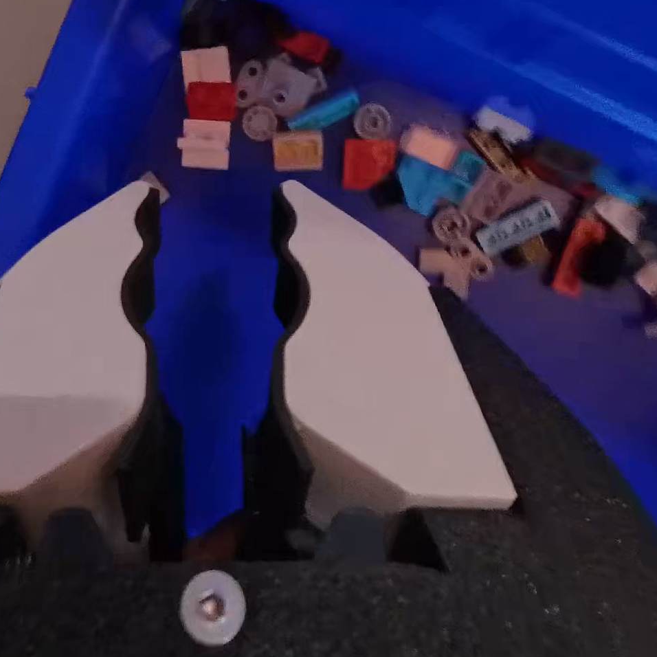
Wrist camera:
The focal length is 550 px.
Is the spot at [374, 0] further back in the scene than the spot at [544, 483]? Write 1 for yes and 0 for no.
1

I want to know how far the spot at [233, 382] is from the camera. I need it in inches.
The depth is 8.1 inches.

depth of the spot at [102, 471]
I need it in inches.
2.7 inches, roughly.

